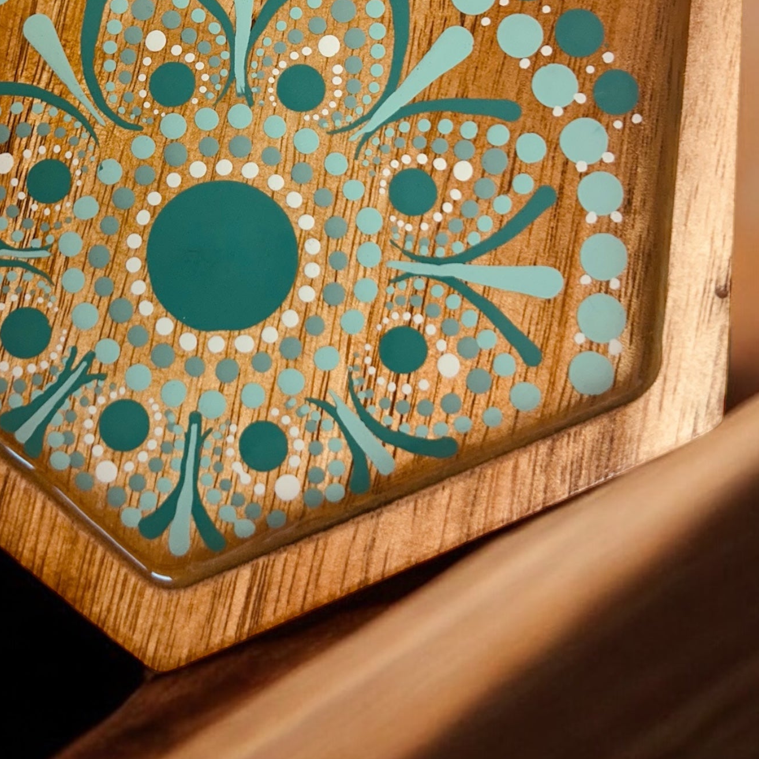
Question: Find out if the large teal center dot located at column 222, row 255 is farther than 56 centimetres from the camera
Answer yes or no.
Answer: No

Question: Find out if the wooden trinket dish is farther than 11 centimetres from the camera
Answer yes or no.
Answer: Yes

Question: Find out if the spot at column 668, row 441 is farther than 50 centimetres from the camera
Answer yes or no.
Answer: No

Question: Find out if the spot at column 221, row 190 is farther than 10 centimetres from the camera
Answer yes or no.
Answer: Yes

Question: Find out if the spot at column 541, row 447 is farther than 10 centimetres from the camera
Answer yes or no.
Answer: Yes

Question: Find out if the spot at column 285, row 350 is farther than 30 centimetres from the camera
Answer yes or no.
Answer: No

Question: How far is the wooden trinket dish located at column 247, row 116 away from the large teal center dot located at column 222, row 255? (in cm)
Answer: 1.7 centimetres

